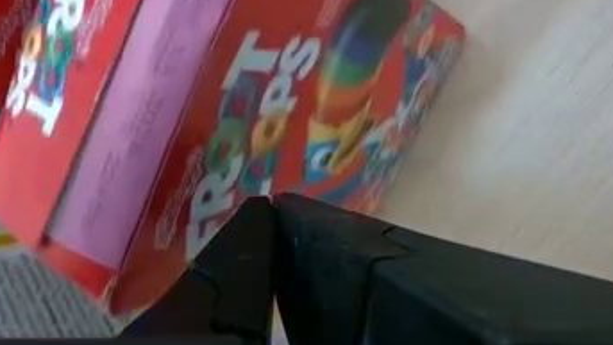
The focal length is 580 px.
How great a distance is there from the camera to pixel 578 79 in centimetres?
17.1

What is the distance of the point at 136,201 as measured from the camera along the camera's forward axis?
0.293 feet

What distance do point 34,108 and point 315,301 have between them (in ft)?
0.179

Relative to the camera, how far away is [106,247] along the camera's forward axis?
91 mm

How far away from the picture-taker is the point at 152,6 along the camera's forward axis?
0.080m

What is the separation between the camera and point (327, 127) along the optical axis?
0.128 m

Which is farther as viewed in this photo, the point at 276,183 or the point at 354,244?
the point at 276,183

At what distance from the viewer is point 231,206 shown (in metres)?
0.110

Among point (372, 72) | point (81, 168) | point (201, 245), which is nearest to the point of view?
point (81, 168)

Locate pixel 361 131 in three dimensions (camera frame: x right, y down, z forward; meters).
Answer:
(0.013, -0.010, 0.145)

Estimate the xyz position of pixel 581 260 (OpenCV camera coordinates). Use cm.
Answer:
(7.3, 2.3, 17.2)

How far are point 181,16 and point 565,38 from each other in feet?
0.425

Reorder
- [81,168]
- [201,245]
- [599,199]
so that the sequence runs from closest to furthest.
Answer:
1. [81,168]
2. [201,245]
3. [599,199]

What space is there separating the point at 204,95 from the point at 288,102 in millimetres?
24

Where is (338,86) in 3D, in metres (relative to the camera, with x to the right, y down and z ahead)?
(0.006, -0.018, 0.122)

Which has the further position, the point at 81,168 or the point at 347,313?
the point at 81,168

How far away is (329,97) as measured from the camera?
0.121 m

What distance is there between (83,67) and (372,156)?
93mm

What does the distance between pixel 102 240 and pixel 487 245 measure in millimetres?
124

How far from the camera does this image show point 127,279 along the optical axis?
0.096 metres

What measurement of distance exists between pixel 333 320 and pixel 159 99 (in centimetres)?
4.0

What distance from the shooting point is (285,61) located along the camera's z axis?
0.099 meters

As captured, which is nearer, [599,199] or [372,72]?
[372,72]
